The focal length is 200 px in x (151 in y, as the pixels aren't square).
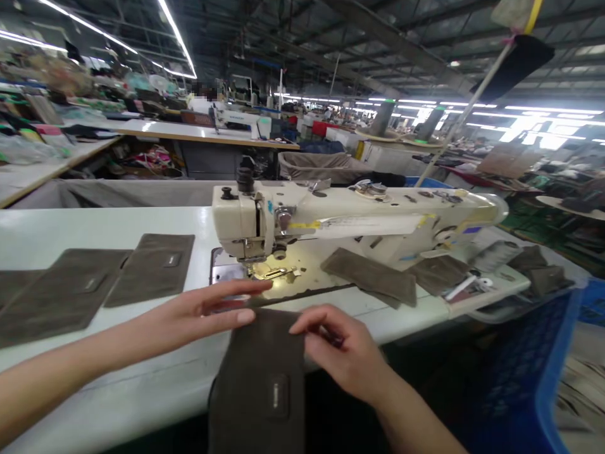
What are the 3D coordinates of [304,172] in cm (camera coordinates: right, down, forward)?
(2.0, -46.8, 128.4)

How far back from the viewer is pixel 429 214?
0.320 metres

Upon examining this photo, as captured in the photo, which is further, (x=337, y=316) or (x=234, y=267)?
(x=234, y=267)

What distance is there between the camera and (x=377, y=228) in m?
0.311

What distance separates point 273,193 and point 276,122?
1.853 metres

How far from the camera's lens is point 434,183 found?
1438 millimetres

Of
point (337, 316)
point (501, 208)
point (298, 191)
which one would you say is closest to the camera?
point (337, 316)

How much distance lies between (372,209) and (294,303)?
0.793ft

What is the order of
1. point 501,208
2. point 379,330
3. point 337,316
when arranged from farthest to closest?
point 501,208 → point 379,330 → point 337,316

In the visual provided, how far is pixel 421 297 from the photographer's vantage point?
36.1cm

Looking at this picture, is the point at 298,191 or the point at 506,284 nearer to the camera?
the point at 298,191

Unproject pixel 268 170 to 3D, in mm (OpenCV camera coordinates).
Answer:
(-318, -745, 1992)

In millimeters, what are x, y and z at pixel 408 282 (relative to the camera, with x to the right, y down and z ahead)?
(219, 150, 381)

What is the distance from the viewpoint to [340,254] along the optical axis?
0.420 meters

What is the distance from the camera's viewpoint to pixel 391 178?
1251 mm

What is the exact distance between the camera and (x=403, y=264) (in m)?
0.435

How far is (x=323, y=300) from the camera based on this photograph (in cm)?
34.7

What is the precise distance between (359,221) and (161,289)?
0.336m

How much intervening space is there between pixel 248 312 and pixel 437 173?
3468 millimetres

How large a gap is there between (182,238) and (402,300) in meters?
0.470

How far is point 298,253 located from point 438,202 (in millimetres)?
308

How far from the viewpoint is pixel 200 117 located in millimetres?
2312
